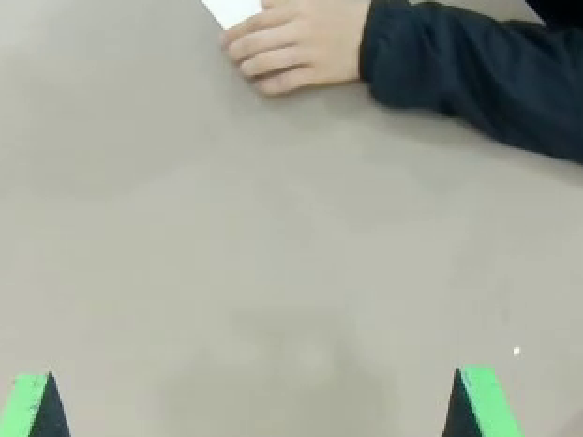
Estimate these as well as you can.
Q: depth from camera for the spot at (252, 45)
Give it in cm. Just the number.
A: 53.3
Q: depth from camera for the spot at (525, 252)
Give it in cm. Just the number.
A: 53.3
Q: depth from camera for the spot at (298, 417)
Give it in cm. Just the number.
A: 50.7
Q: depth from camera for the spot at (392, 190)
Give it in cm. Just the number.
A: 54.7
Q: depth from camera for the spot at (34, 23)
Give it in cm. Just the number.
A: 58.7
